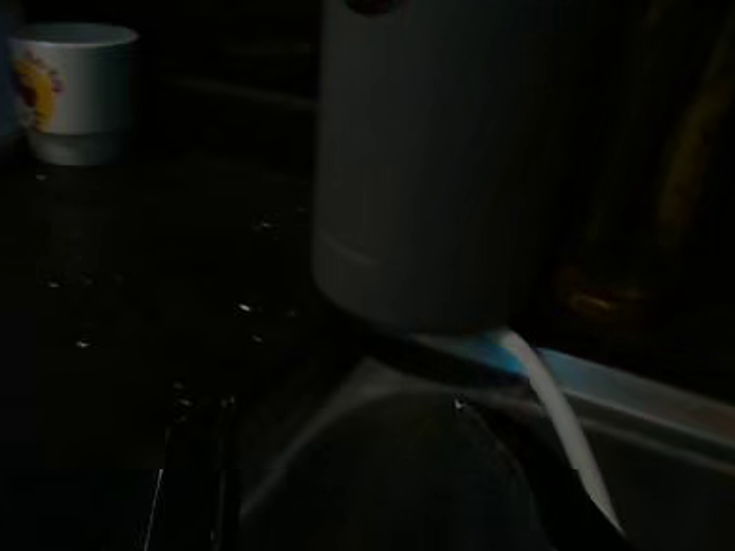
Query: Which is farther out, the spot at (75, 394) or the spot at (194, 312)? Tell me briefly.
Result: Farther: the spot at (194, 312)
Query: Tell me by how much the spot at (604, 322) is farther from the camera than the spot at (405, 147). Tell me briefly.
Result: It's 6.7 cm farther away.
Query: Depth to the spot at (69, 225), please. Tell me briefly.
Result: The camera is 41.8 cm from the spot at (69, 225).
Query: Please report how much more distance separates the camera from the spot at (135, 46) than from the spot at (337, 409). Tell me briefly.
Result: The spot at (135, 46) sits 14.5 cm further back.
